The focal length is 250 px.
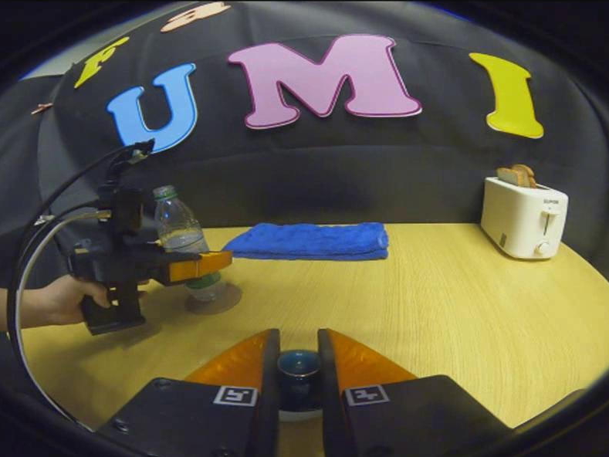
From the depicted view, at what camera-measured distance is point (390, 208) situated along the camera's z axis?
571mm

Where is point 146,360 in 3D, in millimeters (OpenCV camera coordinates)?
(-211, 196, 233)

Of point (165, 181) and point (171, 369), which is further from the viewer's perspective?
point (165, 181)

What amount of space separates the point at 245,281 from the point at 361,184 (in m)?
0.352

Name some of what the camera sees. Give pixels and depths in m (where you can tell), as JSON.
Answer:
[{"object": "table", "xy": [434, 307], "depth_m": 0.280}, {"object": "coaster", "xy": [221, 303], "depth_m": 0.357}, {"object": "white toaster", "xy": [523, 214]}, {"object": "lid", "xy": [298, 369], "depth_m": 0.097}, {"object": "folded blue towel", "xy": [312, 239], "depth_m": 0.522}]

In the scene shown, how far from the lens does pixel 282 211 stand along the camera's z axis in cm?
62.2

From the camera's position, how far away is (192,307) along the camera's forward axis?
13.91 inches

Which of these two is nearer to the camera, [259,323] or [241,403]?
[241,403]

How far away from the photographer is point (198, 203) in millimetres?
647

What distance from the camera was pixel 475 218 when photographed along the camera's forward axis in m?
0.531

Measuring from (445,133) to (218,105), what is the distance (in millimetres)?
520

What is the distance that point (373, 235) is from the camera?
0.484m

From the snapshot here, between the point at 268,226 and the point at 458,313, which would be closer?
the point at 458,313

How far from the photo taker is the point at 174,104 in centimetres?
48.8

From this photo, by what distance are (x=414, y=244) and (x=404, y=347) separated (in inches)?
11.76

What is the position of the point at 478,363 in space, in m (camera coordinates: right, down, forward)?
(0.183, 0.153, 0.169)

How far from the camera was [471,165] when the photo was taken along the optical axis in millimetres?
466

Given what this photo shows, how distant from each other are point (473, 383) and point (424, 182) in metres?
0.483
